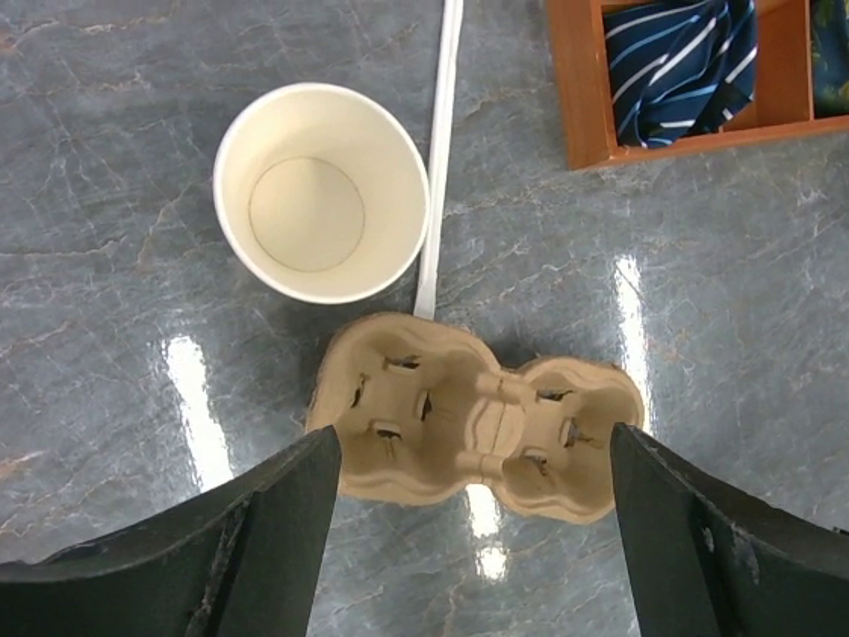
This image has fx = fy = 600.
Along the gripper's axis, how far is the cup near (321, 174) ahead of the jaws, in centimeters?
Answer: approximately 20.8 cm
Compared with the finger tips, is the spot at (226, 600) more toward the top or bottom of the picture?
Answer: bottom
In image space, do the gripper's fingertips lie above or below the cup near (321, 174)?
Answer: below
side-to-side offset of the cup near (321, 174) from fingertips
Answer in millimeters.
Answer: 85 mm left
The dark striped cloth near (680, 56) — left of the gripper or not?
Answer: no
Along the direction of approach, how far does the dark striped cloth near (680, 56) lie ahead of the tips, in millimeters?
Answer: approximately 272 mm
